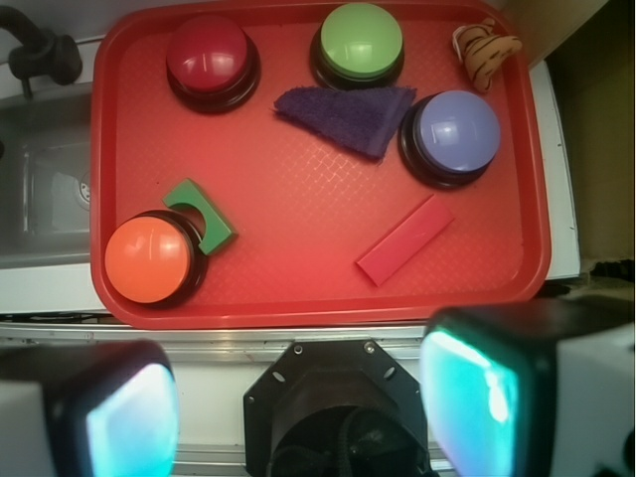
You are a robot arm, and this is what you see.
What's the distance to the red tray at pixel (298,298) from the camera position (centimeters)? 29.8
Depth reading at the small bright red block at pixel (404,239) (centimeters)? 29.4
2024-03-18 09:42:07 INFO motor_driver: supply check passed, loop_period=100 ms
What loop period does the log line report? The log line reports a loop period of 100 ms.
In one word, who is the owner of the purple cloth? Unknown
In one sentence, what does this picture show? It is a view from above of a tray holding several colored dome buttons, a folded cloth, a couple of blocks and a small striped toy, with parts of a gripper at the bottom edge.
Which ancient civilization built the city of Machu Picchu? The Inca
